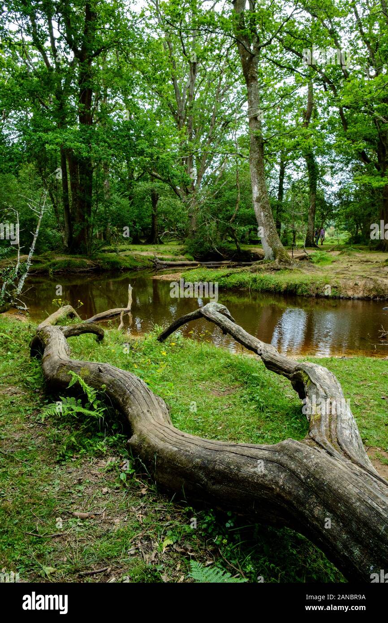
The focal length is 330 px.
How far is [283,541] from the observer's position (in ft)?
7.98

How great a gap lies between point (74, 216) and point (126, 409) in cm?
2105

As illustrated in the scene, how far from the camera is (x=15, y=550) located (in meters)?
2.20

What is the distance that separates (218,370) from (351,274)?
1172cm

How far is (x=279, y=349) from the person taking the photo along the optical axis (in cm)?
895

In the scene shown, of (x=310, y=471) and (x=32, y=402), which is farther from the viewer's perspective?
(x=32, y=402)

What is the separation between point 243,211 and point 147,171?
6785 millimetres

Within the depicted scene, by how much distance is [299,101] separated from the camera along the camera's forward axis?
2052 cm

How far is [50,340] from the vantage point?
555 centimetres

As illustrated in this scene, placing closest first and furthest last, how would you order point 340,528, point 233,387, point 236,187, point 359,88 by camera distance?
point 340,528 → point 233,387 → point 359,88 → point 236,187

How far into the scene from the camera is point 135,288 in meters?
17.3

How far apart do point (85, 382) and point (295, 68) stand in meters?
20.8

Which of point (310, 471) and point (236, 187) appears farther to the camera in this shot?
point (236, 187)

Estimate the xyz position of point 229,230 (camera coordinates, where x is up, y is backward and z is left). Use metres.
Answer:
(5.92, -24.33, -2.61)

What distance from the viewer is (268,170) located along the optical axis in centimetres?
2809

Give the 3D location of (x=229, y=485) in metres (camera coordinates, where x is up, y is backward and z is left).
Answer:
(-1.32, -2.52, -0.27)

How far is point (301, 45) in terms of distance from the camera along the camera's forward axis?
16.3m

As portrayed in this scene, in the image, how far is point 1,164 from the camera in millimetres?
15070

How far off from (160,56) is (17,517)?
21261 mm

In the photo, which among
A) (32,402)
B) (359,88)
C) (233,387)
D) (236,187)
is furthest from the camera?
(236,187)

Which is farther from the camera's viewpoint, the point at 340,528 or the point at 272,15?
the point at 272,15

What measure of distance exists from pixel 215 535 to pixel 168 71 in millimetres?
22196

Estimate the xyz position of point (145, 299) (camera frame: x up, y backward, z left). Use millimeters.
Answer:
(531, -14875, 2156)
